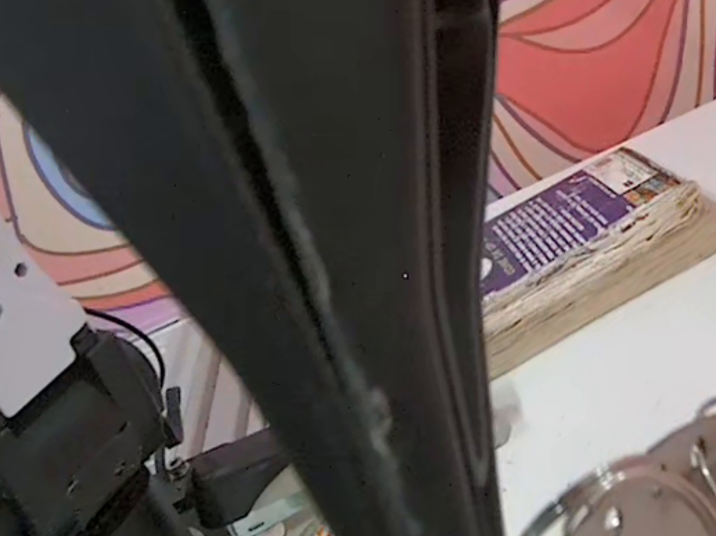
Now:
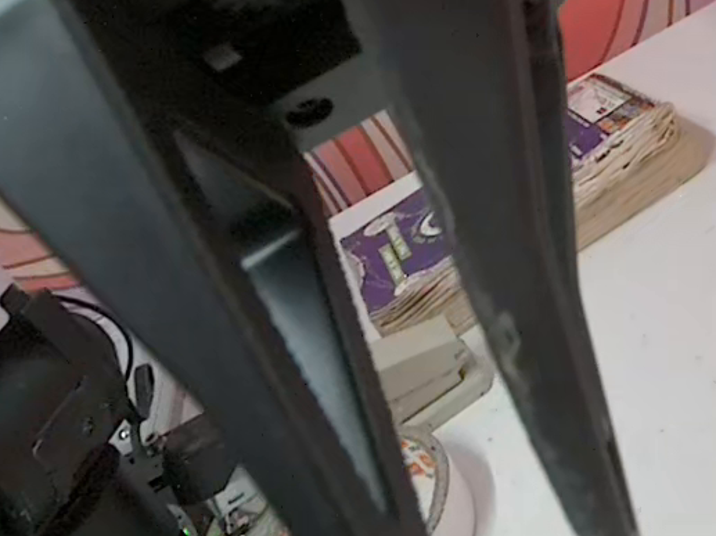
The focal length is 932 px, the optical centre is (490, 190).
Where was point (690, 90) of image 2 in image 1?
[715, 171]
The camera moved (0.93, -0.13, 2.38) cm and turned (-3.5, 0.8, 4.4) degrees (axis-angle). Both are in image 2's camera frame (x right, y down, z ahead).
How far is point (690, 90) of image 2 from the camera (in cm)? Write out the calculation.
In image 1: (715, 171)
Lens distortion: small
Corrected for the turn = (715, 171) rotated by (3.5, -0.8, -4.4) degrees = (698, 97)
Parallax in x = 698 - 690 = 8 px, too small to triangulate
Estimated depth: about 58.2 cm
